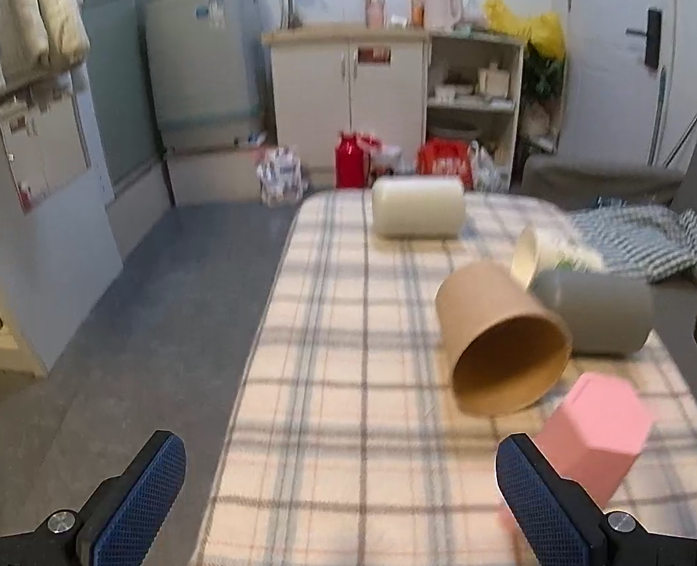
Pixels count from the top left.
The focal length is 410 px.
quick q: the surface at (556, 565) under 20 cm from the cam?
yes
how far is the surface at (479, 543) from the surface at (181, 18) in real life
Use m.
approx. 2.013 m
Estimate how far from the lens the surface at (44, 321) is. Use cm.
approx. 99.1 cm
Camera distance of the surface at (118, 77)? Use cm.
approx. 139.4 cm
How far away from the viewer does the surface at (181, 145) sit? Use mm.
approx. 1812 mm
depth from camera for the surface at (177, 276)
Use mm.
approx. 1406 mm
